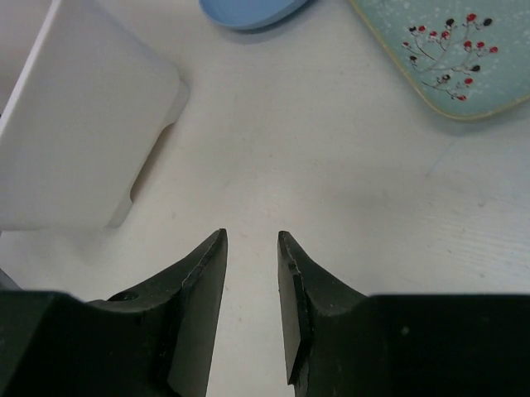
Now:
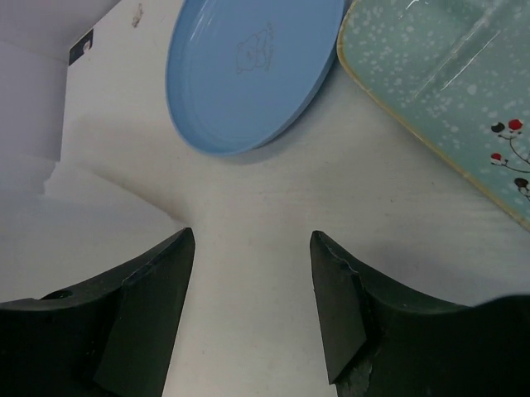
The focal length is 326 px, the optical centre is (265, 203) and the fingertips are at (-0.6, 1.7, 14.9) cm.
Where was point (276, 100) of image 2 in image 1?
out of view
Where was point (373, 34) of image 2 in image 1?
out of view
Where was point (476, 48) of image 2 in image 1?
out of view
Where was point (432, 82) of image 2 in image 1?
out of view
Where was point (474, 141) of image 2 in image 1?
[397, 34]
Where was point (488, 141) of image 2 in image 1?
[404, 36]
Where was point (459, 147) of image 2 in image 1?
[387, 34]
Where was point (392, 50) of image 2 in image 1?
out of view
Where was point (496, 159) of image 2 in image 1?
[405, 45]
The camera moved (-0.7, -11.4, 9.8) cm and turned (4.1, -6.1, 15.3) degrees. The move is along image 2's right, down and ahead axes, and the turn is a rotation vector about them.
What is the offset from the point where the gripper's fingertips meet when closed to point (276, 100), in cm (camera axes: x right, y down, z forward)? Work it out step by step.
In image 1: out of view, so can't triangulate
Depth ≈ 25.6 cm
Right of the camera = (x - centre x) × depth / focal length = (276 - 265) × 25.6 / 326 = 0.9 cm
Down from the camera = (y - centre y) × depth / focal length = (100 - 203) × 25.6 / 326 = -8.1 cm
From the fingertips = (right, down, depth) - fingertips = (0.9, -8.1, 25.6) - (-0.6, 1.7, 14.9) = (1.5, -9.8, 10.7) cm
If I closed now, would that point be between the fingertips? no
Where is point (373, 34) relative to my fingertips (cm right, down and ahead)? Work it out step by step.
In image 1: out of view, so can't triangulate
Depth ≈ 19.8 cm
Right of the camera = (x - centre x) × depth / focal length = (373 - 265) × 19.8 / 326 = 6.6 cm
Down from the camera = (y - centre y) × depth / focal length = (34 - 203) × 19.8 / 326 = -10.3 cm
From the fingertips = (right, down, depth) - fingertips = (6.6, -10.3, 19.8) - (-0.6, 1.7, 14.9) = (7.2, -12.0, 4.9) cm
If I closed now, would that point be between the fingertips? no
